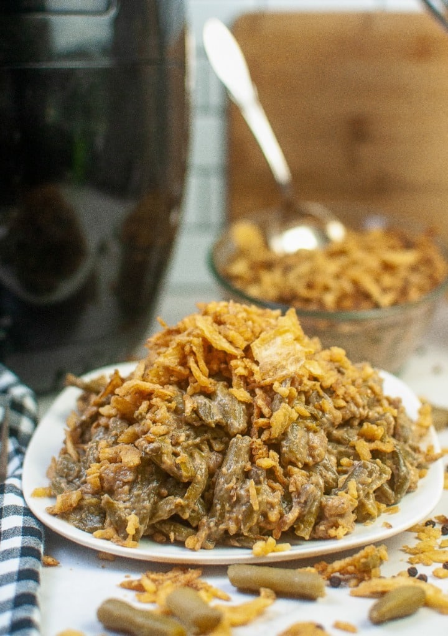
does the metal spoon @ [246, 98] exceed 1.4 metres in distance from the camera
no
Guess how far the plate rim @ [216, 553] is from the lens.
0.45 metres
Quick one: depth of the spot at [424, 42]?
0.79 metres
how far away is the green bean casserole @ [236, 438] from the camera in this shot
0.46 metres
